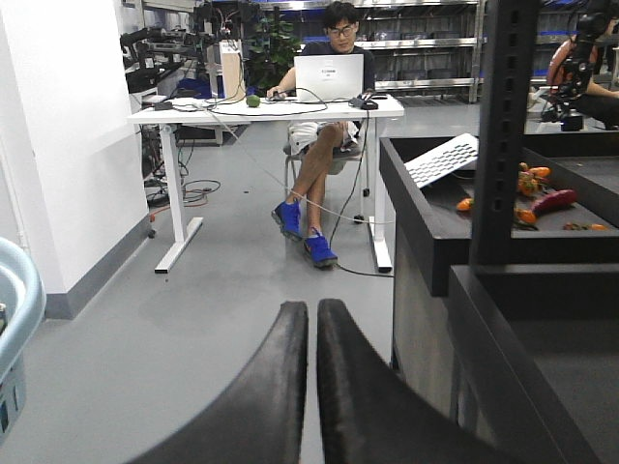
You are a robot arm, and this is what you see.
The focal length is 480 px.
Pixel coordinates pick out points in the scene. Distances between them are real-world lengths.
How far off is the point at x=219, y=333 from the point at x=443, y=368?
roughly 1.08 m

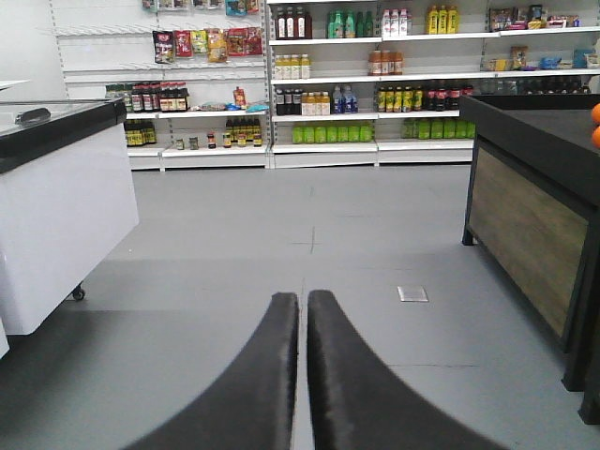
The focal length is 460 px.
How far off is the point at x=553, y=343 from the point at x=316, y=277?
roughly 0.96 m

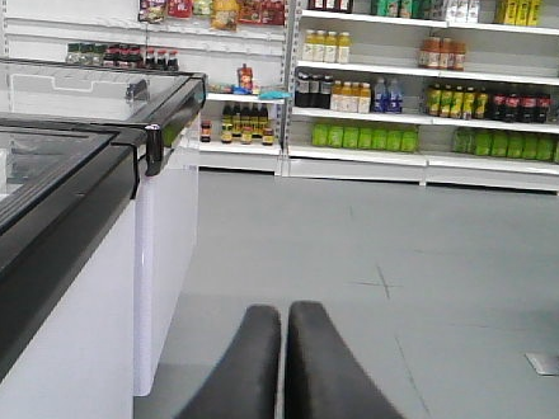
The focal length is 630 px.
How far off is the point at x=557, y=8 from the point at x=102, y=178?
roughly 4.06 m

